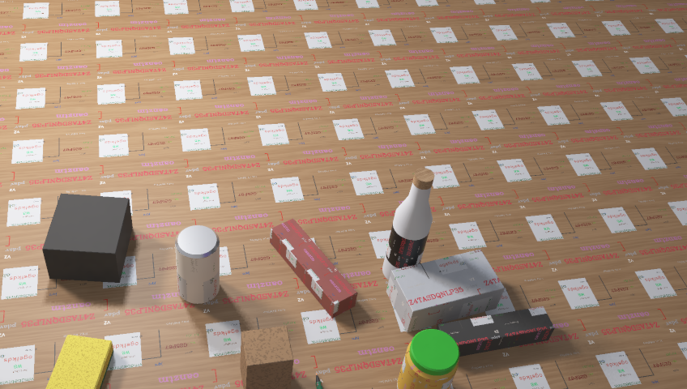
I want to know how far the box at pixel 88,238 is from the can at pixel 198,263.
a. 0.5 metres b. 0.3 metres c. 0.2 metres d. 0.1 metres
c. 0.2 metres
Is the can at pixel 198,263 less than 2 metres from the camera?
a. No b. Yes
b. Yes
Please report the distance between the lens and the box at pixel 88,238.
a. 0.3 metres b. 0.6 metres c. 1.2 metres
c. 1.2 metres
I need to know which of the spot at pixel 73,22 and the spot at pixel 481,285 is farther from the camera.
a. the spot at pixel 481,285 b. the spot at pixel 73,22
b. the spot at pixel 73,22
